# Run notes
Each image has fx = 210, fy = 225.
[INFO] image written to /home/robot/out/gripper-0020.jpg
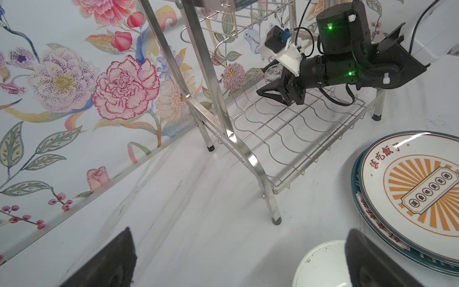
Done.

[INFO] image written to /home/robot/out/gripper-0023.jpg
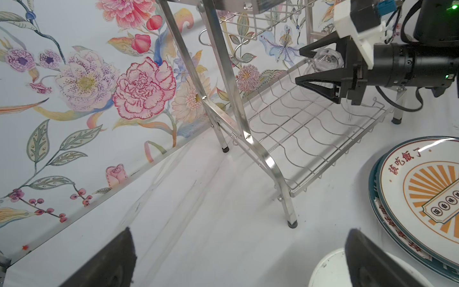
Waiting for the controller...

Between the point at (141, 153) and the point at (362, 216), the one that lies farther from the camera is the point at (141, 153).
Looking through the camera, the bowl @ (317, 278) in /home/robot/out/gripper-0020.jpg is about 25 centimetres away.
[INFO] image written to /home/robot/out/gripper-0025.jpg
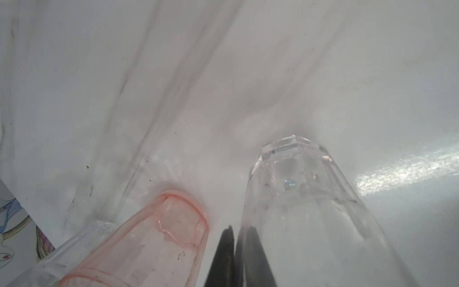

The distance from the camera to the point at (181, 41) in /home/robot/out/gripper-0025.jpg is 14 centimetres.
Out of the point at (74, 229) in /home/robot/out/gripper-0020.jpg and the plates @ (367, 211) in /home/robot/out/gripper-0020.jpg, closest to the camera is the plates @ (367, 211) in /home/robot/out/gripper-0020.jpg.
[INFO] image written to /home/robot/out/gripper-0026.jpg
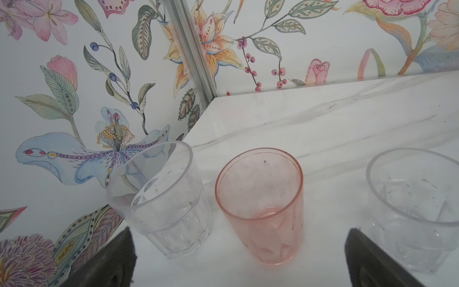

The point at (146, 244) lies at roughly 27 centimetres from the camera.
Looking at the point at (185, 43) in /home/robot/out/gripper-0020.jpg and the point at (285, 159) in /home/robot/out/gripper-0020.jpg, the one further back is the point at (185, 43) in /home/robot/out/gripper-0020.jpg.
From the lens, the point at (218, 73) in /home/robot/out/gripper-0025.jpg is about 14 centimetres away.
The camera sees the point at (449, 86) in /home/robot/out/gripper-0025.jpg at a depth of 10 centimetres.
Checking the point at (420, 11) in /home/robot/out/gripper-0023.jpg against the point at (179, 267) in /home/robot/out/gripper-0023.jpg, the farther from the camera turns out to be the point at (179, 267) in /home/robot/out/gripper-0023.jpg.
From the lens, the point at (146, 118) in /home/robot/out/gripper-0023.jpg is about 56 centimetres away.
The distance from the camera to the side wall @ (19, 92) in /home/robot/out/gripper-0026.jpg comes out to 26 centimetres.
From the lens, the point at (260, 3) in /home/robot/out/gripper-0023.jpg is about 17 centimetres away.
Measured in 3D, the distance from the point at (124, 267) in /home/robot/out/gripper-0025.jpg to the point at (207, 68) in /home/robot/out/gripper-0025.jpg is 12 centimetres.
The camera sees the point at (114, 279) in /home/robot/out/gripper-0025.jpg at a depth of 12 centimetres.
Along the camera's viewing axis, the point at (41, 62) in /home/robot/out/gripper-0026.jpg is 27 centimetres out.
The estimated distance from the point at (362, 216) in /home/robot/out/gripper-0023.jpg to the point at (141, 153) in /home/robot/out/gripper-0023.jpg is 52 centimetres.
